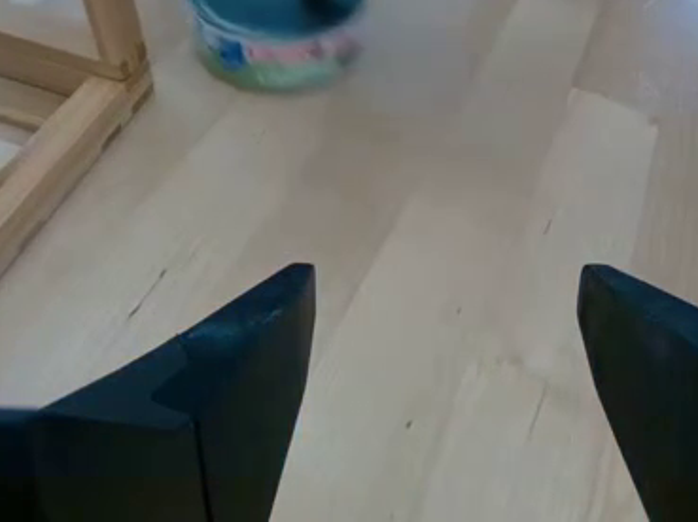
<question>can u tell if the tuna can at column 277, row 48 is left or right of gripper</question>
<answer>left</answer>
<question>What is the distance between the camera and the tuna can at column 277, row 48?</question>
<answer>26.9 centimeters</answer>
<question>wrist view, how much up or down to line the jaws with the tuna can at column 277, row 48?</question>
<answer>up: 2.1 centimeters</answer>
